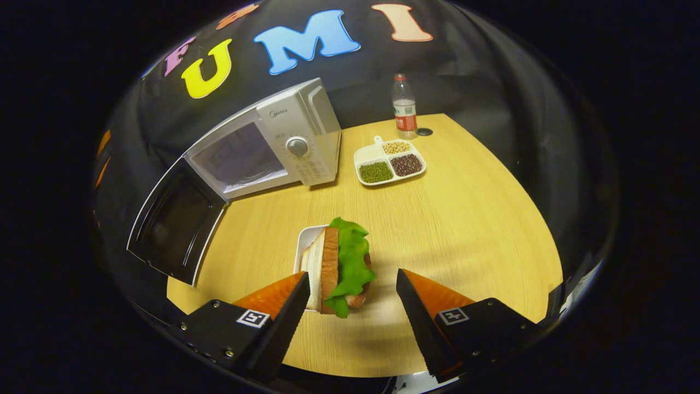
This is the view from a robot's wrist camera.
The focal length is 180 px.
How far away from the viewer does the plastic bottle at column 404, row 105 sit? Roughly 0.373 m.
I want to know how far the small white tray at column 306, row 238 is from the camera. Roughly 0.295 m.
Need the closer of the wooden table at column 470, row 219 and pixel column 278, row 262 to the camera. The wooden table at column 470, row 219.
Depth to the white microwave at column 290, row 139, please. Roughly 0.301 m.
Depth reading at pixel column 344, row 116? Roughly 0.601 m.
Report the depth value at pixel column 290, row 317. Roughly 0.082 m.
At what distance from the camera does pixel column 349, row 73 appear? Roughly 0.460 m.
Next: pixel column 412, row 210 or pixel column 287, row 199, which is closer to the camera? Pixel column 412, row 210.
